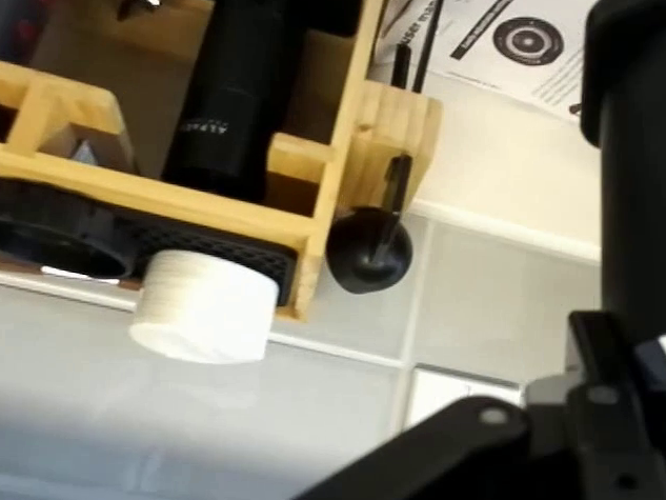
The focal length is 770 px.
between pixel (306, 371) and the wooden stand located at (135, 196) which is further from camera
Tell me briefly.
Pixel (306, 371) is farther.
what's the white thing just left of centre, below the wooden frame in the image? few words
stack of round white paper filters
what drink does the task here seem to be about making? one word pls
Coffee
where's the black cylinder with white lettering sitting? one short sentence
It's in a compartment of the wooden organizer.
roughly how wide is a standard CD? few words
about 12 cm across
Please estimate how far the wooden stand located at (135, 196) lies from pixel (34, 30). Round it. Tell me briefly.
Roughly 12 centimeters in a straight line.
